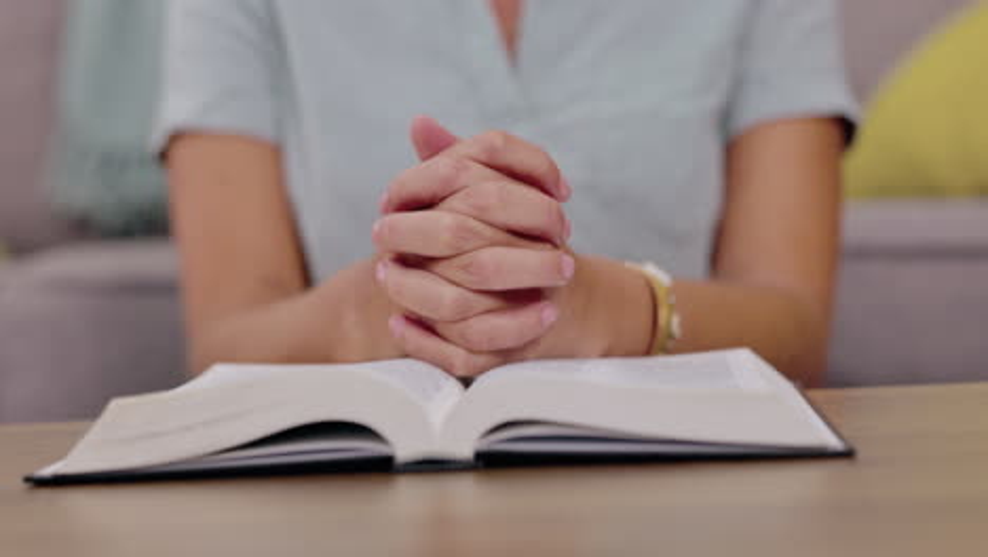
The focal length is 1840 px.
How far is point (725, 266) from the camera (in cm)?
111.3
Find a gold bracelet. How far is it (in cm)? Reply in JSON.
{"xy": [661, 309], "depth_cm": 88.0}
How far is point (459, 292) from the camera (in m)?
0.79
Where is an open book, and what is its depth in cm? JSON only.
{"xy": [452, 418], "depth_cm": 67.6}
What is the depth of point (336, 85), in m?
1.07
